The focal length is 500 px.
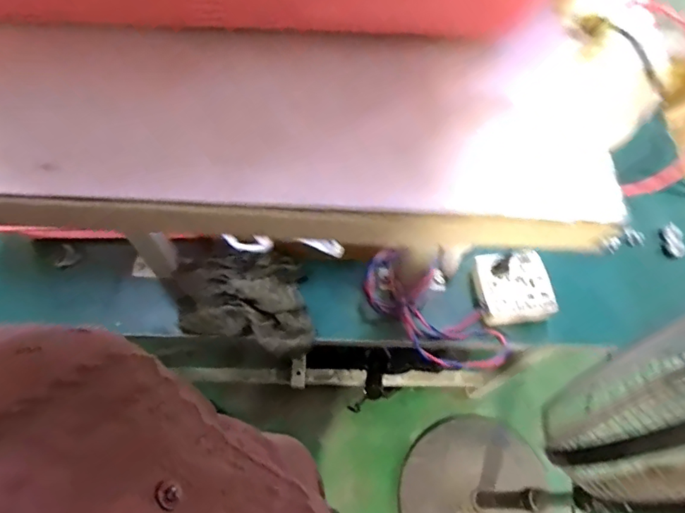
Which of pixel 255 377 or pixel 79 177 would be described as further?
pixel 255 377

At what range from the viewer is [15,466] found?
18.5cm

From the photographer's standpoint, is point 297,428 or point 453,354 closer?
point 453,354

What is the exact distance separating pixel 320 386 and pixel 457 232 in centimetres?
110.2

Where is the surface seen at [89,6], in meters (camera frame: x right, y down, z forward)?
(-0.097, -0.096, 0.190)

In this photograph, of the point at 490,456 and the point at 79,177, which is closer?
the point at 79,177

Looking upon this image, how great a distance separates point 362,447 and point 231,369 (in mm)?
370

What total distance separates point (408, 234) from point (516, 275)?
511 millimetres

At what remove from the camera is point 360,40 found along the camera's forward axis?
204 millimetres

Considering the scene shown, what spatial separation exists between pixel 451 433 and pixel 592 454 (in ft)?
3.075

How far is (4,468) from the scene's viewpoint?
182 mm

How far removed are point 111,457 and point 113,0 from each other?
0.186 metres

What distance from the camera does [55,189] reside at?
164mm

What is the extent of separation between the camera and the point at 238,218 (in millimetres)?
170

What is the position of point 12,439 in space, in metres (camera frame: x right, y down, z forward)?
(-0.127, 0.070, 0.191)

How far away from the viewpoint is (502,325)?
653mm

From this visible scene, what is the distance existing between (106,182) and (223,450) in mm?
161

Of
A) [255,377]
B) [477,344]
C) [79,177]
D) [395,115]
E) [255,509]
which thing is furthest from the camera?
[255,377]

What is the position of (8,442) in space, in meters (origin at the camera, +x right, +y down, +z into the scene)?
(-0.127, 0.071, 0.189)

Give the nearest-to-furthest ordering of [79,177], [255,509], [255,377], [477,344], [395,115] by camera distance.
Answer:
1. [79,177]
2. [395,115]
3. [255,509]
4. [477,344]
5. [255,377]

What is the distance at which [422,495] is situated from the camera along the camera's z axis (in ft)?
3.949

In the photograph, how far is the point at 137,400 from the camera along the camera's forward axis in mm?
246

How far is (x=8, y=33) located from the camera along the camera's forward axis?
0.194 meters
